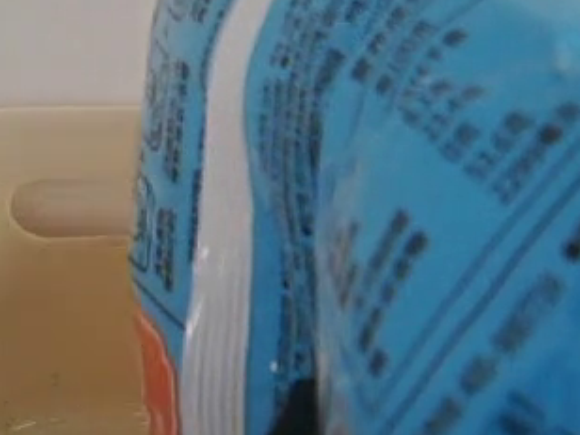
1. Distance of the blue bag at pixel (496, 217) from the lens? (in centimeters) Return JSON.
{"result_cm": 7.0}
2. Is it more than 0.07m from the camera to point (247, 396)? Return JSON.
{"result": true}
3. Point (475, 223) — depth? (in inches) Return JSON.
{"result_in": 2.8}
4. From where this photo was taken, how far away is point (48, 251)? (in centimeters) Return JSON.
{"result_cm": 31.9}
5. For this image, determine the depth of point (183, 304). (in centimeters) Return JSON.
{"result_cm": 12.5}
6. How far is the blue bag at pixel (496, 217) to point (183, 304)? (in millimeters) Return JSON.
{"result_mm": 63}
